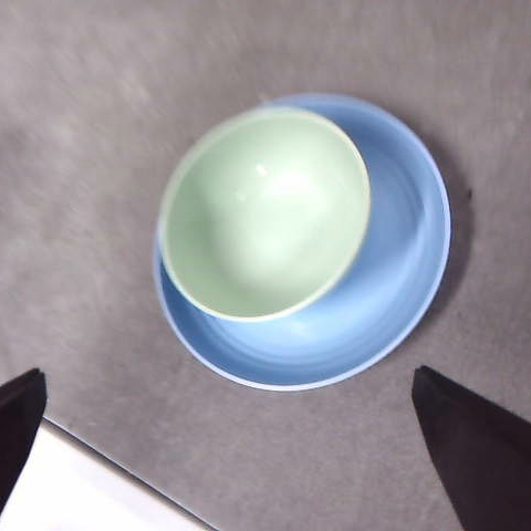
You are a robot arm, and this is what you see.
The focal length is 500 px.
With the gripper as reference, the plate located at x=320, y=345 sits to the right.
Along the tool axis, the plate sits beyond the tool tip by seventeen centimetres.
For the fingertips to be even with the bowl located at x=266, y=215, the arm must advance twenty-four centimetres.
